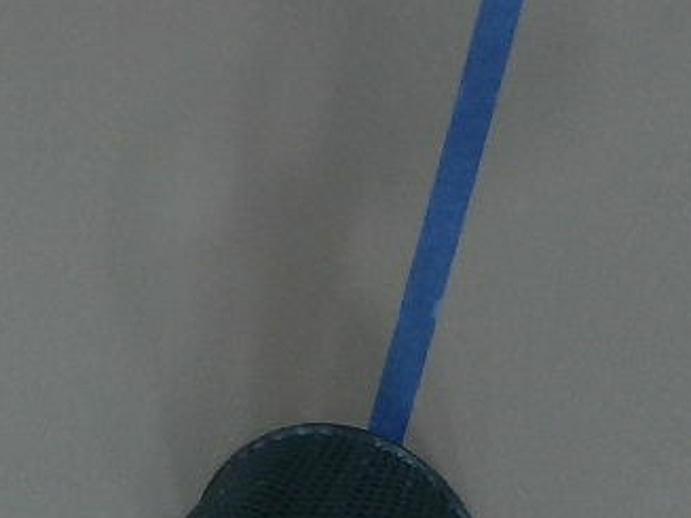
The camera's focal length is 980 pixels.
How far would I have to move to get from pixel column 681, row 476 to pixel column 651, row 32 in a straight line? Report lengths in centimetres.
The distance is about 11.0 centimetres.

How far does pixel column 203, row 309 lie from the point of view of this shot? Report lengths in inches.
Pixel column 203, row 309 sits about 10.9 inches away.

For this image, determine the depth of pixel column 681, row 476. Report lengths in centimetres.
Depth: 25.8 centimetres.

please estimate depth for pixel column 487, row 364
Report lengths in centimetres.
The camera is 26.3 centimetres from pixel column 487, row 364.

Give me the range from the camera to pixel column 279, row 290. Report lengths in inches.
It's 10.7 inches away.

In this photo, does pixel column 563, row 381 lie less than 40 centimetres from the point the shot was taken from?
yes

